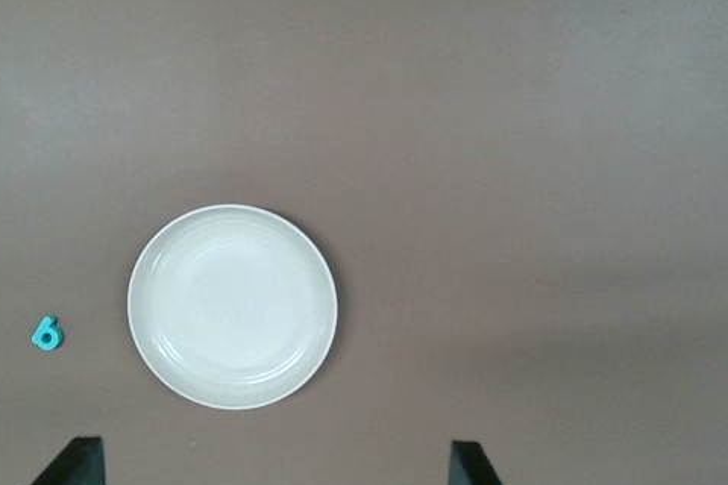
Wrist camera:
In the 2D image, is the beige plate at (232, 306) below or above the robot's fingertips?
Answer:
above
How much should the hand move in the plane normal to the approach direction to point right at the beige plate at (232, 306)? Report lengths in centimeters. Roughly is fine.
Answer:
left: 7 centimeters, down: 5 centimeters
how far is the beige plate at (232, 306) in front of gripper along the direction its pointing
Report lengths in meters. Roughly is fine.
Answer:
around 0.41 meters
